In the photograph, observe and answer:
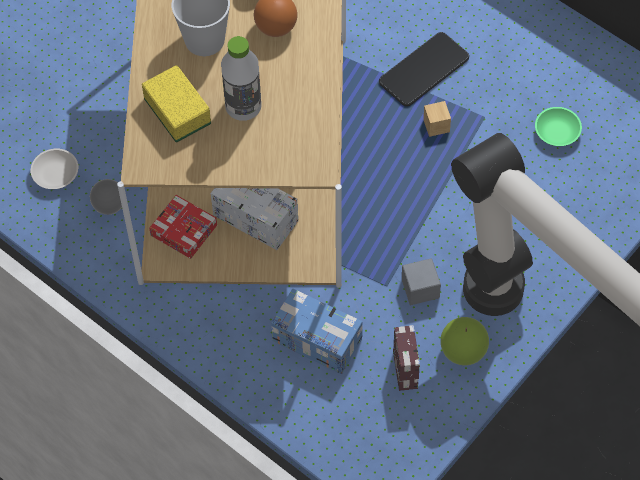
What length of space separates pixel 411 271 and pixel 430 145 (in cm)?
27.4

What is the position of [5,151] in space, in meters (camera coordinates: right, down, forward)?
(-0.529, -0.149, 3.010)

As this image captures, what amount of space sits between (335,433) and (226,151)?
0.470 m

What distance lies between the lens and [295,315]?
2779 mm

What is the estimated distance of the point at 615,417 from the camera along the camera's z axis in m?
3.692

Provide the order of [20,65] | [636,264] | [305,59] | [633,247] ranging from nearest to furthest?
[305,59], [633,247], [20,65], [636,264]

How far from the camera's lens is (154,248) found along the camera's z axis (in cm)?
290.6

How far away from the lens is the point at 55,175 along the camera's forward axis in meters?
2.980

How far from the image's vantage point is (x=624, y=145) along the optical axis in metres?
3.002

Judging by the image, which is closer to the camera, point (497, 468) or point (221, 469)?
point (221, 469)

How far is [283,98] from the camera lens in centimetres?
268.8

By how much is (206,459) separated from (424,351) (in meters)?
0.492

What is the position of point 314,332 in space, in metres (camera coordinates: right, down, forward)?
(-0.009, 0.143, 2.764)

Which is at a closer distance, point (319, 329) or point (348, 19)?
point (319, 329)

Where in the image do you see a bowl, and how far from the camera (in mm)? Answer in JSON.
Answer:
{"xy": [558, 126], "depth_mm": 3017}

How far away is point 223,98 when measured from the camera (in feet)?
8.824

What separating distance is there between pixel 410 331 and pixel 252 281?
0.293 metres

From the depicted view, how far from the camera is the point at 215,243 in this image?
114.54 inches
